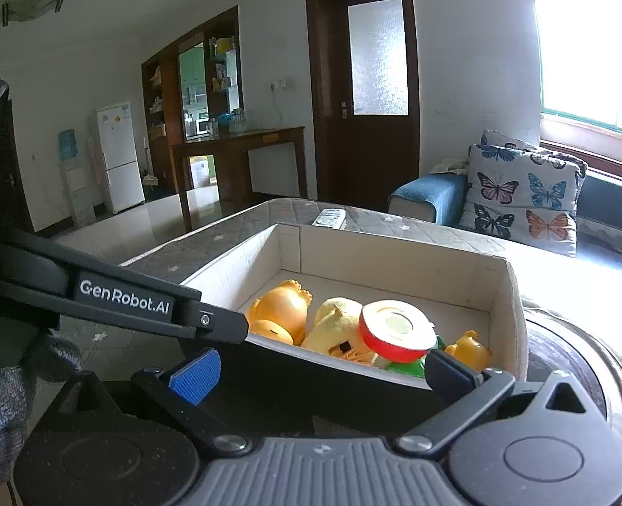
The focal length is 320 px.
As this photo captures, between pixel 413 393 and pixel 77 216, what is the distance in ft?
14.67

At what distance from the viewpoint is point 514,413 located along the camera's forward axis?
0.216 ft

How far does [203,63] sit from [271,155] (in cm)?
179.0

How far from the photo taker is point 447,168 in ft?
5.16

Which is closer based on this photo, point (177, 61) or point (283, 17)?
point (283, 17)

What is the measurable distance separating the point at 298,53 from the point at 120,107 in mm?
2600

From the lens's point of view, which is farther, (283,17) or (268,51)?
(268,51)

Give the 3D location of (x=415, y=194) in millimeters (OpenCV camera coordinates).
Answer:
(423, -242, 1229)

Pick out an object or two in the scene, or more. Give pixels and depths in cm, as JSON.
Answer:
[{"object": "box", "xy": [390, 252], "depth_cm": 34.1}, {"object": "remote", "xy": [331, 218], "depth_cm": 57.9}]

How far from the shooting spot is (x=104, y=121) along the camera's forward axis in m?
3.11

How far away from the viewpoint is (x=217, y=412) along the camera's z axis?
0.739 ft

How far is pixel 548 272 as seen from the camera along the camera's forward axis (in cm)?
38.2

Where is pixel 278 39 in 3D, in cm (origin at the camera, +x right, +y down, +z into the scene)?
(-28.4, -178.2, 219.2)

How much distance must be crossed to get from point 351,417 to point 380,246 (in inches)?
7.76

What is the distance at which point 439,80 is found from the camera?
164.0cm

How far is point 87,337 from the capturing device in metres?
0.32

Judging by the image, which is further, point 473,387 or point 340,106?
point 340,106

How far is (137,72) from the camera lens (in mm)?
3429
